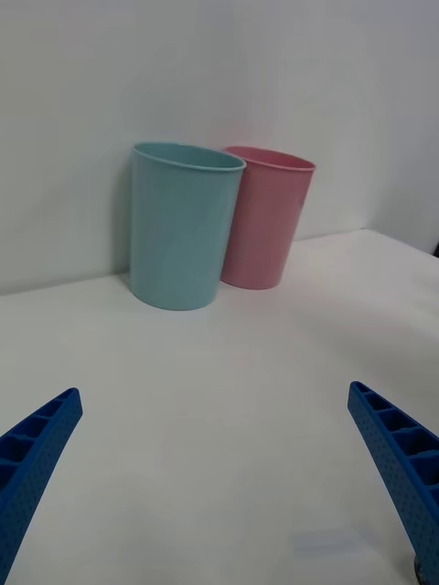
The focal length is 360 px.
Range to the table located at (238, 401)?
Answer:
Approximately 42.7 cm.
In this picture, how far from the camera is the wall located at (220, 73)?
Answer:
Approximately 57.7 cm.
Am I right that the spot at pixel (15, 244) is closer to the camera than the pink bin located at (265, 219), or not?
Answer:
Yes.
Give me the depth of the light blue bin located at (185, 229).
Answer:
Approximately 50.1 cm.
